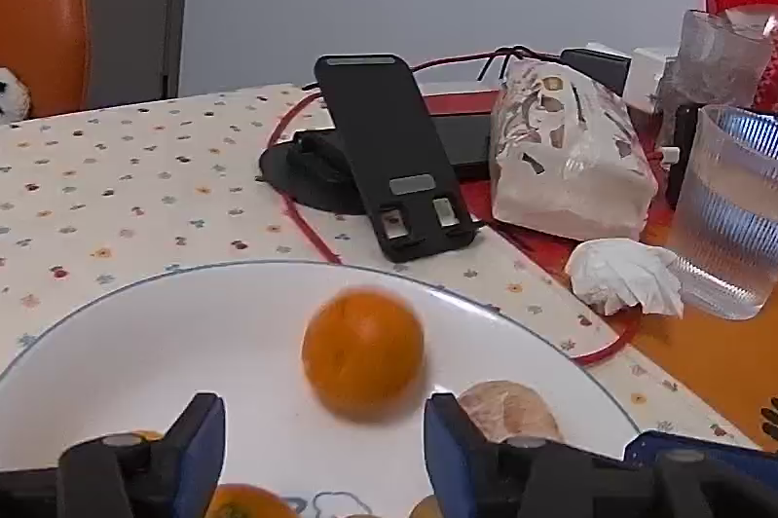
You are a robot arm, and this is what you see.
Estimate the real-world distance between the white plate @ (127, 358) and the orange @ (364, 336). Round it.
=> Straight line: 3in.
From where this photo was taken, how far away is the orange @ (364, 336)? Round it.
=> Around 9in.
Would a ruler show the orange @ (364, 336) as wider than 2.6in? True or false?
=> False.
